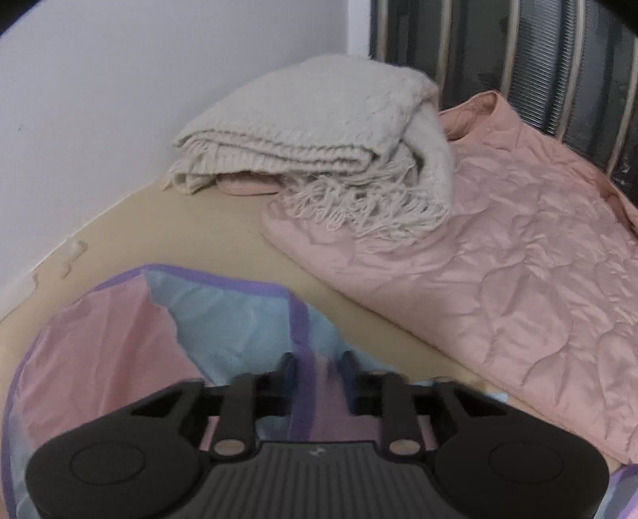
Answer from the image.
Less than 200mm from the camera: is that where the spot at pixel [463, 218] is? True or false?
false
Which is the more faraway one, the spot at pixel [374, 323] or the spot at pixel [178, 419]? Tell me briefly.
It would be the spot at pixel [374, 323].
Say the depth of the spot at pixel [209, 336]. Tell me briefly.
About 181mm from the camera.
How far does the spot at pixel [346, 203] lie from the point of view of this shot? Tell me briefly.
253mm from the camera.
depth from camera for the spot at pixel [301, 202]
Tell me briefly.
Its depth is about 269mm.
